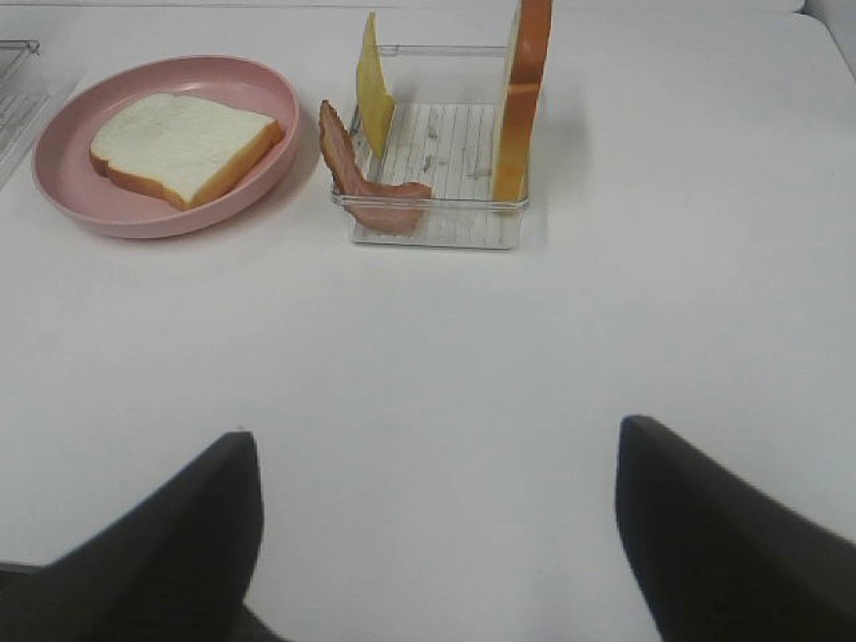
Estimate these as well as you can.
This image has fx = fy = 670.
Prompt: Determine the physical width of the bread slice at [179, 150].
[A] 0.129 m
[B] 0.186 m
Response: A

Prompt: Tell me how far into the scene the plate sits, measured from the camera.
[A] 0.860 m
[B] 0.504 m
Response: B

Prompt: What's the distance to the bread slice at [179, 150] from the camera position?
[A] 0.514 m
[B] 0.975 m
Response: A

